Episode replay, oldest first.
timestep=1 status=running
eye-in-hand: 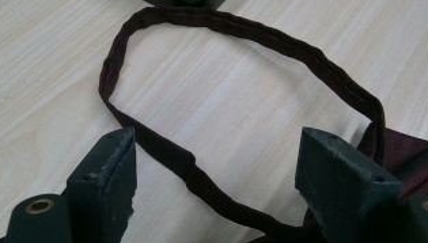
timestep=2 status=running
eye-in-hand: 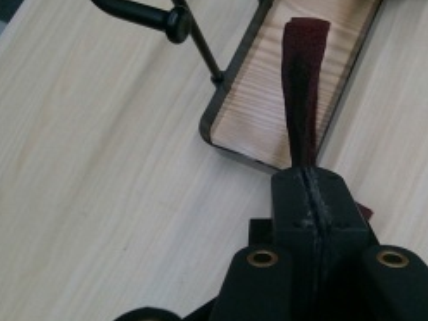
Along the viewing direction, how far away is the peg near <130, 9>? 14.8 cm
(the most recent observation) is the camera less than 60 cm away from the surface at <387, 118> yes
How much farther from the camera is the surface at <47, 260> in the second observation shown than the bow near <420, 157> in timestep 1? 20.6 cm
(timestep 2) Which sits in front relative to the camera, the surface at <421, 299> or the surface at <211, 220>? the surface at <421, 299>
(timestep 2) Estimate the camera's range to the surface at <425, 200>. 26.3 cm
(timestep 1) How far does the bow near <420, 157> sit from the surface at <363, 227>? 9.1 cm
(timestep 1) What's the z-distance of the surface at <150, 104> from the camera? 16.9 cm
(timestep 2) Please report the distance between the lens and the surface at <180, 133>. 34.4 cm
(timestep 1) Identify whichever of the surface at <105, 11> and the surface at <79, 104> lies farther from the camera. the surface at <105, 11>
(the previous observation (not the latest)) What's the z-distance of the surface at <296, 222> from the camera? 14.2 cm
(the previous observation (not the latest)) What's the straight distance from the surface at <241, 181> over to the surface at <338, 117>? 6.7 cm
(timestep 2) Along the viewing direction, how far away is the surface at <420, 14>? 30.8 cm
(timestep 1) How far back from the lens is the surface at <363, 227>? 7.1 cm
